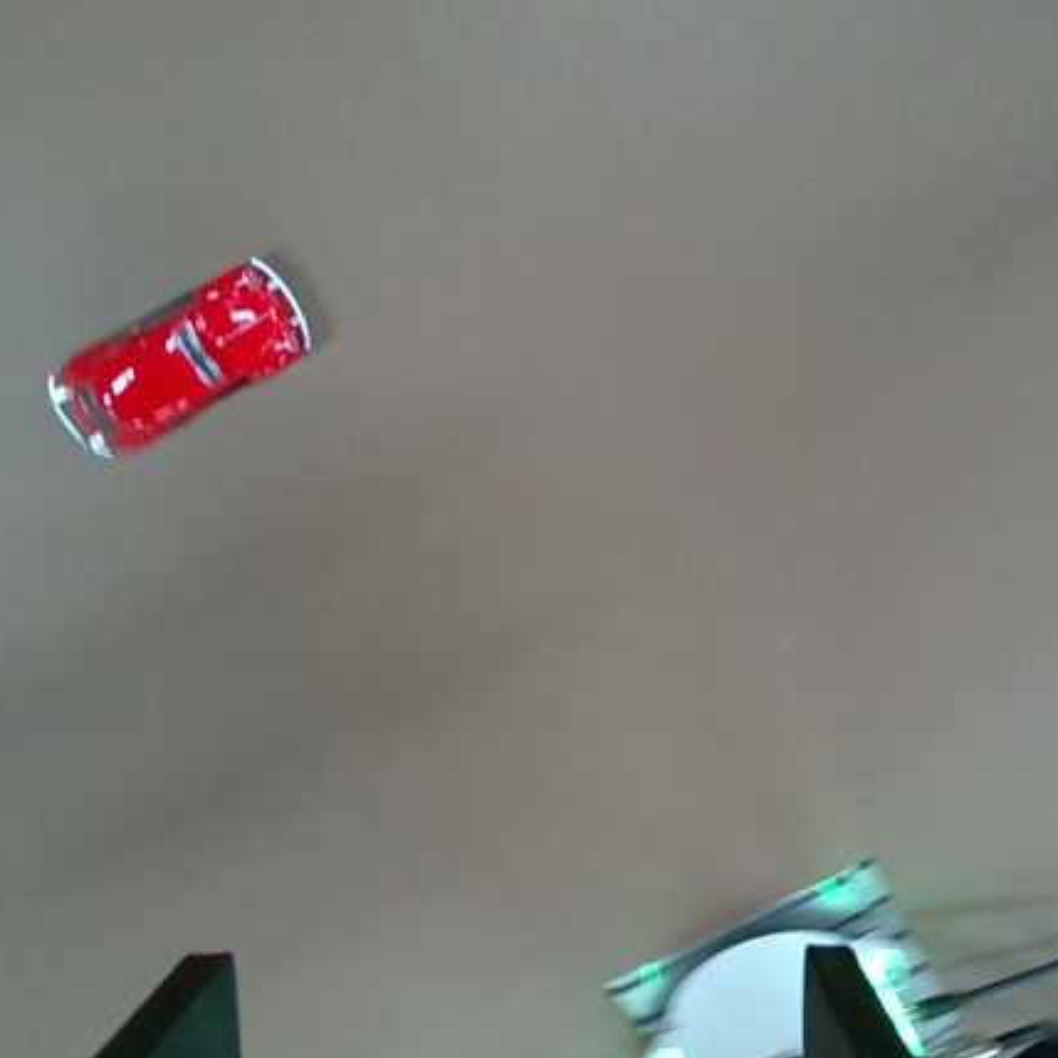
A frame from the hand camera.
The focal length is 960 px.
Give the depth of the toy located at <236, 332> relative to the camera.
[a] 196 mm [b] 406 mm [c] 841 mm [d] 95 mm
[b]
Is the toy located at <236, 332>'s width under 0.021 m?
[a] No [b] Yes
[a]
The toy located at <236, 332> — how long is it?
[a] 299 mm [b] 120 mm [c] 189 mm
[b]
